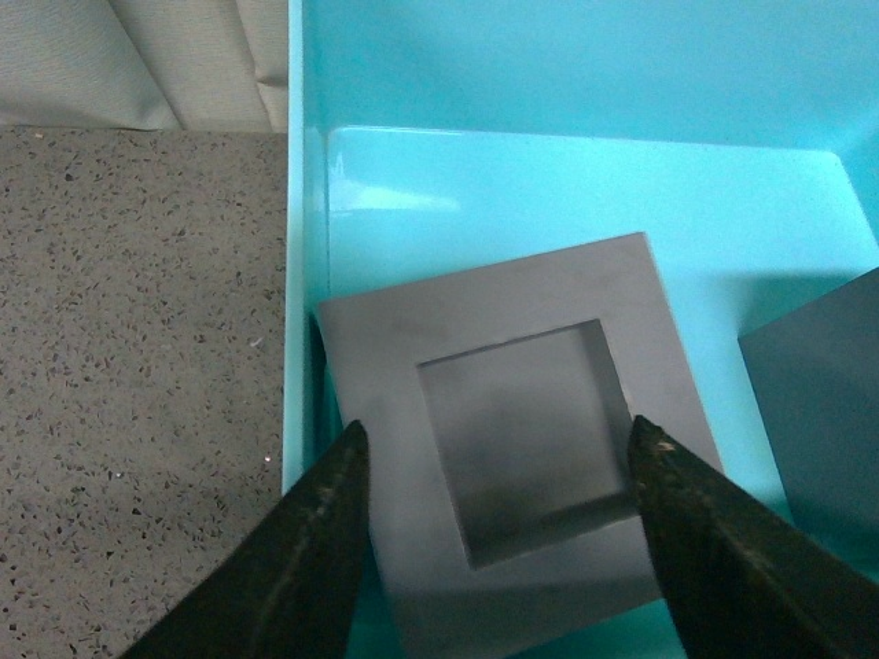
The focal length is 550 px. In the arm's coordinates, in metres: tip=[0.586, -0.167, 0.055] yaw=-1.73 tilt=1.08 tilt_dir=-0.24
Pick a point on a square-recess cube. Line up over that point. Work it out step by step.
Square-recess cube: at (551, 295)
Spot straight below the gripper: (458, 487)
Offset right in the picture ≈ 0.026 m
Offset up in the picture ≈ 0.055 m
Picture right, in the arm's axes = (cos(yaw), sin(yaw)) = (cos(-1.73), sin(-1.73)) = (-0.159, -0.987)
Picture up, in the arm's axes = (-sin(yaw), cos(yaw)) = (0.987, -0.159)
Move = offset right * picture right + offset up * picture up = 0.026 * (-0.159, -0.987) + 0.055 * (0.987, -0.159) = (0.050, -0.034) m
Target = tip + move = (0.586, -0.167) + (0.050, -0.034) = (0.636, -0.201) m
Length of the move = sqrt(0.050^2 + (-0.034)^2) = 0.060 m
Lined up before the move (within 0.02 m)? 0.060 >= 0.02, so no
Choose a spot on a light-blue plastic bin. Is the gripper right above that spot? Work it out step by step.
Light-blue plastic bin: at (551, 83)
Spot straight below the gripper: (458, 487)
Offset right in the picture ≈ 0.049 m
Offset up in the picture ≈ 0.195 m
Picture right, in the arm's axes = (cos(yaw), sin(yaw)) = (cos(-1.73), sin(-1.73)) = (-0.159, -0.987)
Picture up, in the arm's axes = (-sin(yaw), cos(yaw)) = (0.987, -0.159)
Move = offset right * picture right + offset up * picture up = 0.049 * (-0.159, -0.987) + 0.195 * (0.987, -0.159) = (0.185, -0.079) m
Target = tip + move = (0.586, -0.167) + (0.185, -0.079) = (0.771, -0.246) m
Length of the move = sqrt(0.185^2 + (-0.079)^2) = 0.201 m
Lined up (within 0.02 m)? 0.201 >= 0.02, so no
